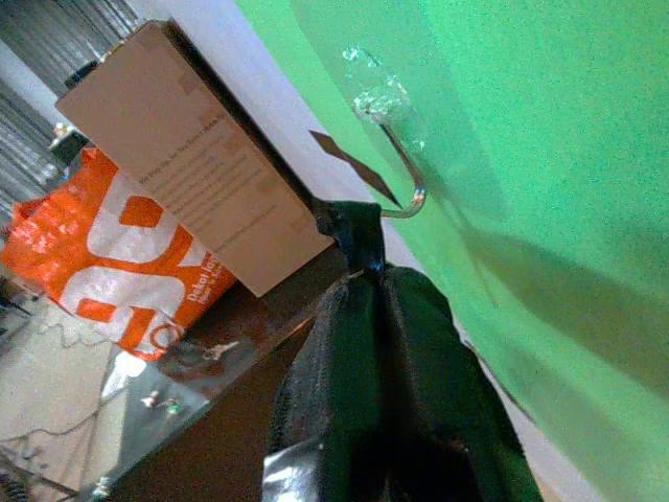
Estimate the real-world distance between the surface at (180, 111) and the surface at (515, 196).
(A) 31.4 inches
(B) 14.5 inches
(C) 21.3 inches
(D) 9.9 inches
C

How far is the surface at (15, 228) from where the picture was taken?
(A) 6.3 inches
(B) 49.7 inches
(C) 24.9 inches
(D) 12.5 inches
C

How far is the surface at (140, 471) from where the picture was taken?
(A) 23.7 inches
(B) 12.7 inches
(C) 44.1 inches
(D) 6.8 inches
A

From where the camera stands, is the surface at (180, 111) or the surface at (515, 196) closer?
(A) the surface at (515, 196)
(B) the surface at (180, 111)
A

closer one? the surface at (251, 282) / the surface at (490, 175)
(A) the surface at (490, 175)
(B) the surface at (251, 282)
A

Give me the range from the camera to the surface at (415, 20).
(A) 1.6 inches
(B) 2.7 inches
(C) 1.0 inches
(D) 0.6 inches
B

